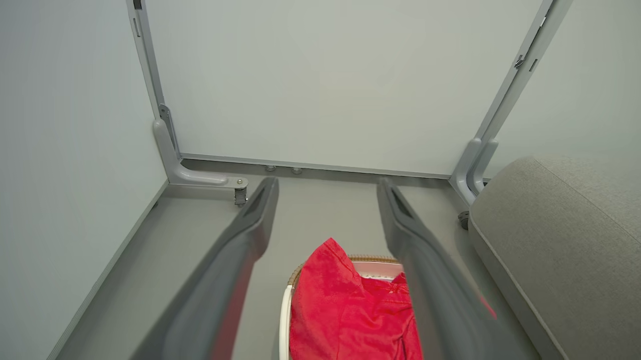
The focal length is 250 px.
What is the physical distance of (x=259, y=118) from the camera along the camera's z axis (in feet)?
2.328

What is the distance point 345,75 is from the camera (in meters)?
0.655

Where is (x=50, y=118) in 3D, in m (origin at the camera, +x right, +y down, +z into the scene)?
(-0.361, -0.071, 0.308)

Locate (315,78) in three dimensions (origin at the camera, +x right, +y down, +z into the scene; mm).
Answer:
(-12, -250, 653)

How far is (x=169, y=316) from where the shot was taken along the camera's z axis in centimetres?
5.5

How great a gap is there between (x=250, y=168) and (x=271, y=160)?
4.60 inches

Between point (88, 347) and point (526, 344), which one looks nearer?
point (88, 347)

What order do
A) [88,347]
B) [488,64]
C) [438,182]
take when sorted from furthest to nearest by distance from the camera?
[438,182], [488,64], [88,347]

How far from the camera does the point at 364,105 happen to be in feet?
2.317

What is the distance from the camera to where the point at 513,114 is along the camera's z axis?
0.758 meters

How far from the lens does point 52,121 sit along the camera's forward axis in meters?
0.312

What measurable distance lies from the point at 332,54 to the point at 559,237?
2.021 feet

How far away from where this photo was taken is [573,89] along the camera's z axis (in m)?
0.716

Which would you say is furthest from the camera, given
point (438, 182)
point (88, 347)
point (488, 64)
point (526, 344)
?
point (438, 182)

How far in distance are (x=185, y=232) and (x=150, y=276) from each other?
0.127 m

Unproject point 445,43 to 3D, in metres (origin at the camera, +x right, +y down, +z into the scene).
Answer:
(0.324, -0.333, 0.623)

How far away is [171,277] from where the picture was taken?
534mm

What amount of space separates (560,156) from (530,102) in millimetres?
311

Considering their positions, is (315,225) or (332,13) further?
(315,225)

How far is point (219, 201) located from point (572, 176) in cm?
84.5

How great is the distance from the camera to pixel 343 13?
56.8cm

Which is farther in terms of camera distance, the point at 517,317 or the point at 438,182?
the point at 438,182

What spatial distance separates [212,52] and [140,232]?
0.492 m
